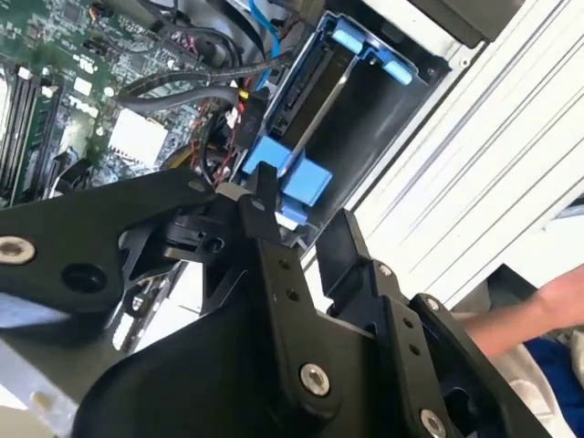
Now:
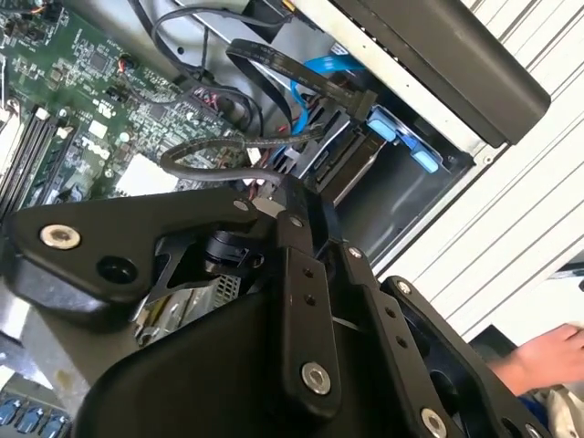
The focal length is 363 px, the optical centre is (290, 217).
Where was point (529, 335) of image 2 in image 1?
[549, 276]
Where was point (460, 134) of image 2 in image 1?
[430, 35]
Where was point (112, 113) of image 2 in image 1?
[94, 68]
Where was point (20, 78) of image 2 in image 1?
[0, 39]
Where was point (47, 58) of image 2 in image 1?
[21, 15]
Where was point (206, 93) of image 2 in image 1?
[183, 37]
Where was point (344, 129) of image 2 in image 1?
[310, 46]
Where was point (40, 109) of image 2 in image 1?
[22, 69]
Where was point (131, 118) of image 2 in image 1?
[114, 71]
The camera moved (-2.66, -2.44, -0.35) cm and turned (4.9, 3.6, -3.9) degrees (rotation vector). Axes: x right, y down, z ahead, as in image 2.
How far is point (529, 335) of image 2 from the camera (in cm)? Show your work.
In image 1: (549, 276)
Lens distortion: small
Corrected for the turn = (549, 276) rotated by (-4.9, -3.6, 3.9) degrees = (515, 322)
Parallax in x = 515 - 529 = -14 px
Pixels from centre = 515 - 290 = 225 px
Depth = (focal length * move right - pixels from centre * move ahead) / parallax = (363 * (-2.66) - 225 * (-0.35)) / (-14) = (-965.58 - (-78.75)) / (-14) = -886.83 / (-14) = 63.3 cm
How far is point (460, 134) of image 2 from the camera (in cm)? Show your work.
In image 1: (430, 35)
Lens distortion: small
Corrected for the turn = (430, 35) rotated by (-4.9, -3.6, 3.9) degrees = (410, 84)
Parallax in x = 410 - 460 = -50 px
Pixels from centre = 410 - 290 = 120 px
Depth = (focal length * move right - pixels from centre * move ahead) / parallax = (363 * (-2.66) - 120 * (-0.35)) / (-50) = (-965.58 - (-42)) / (-50) = -923.58 / (-50) = 18.5 cm
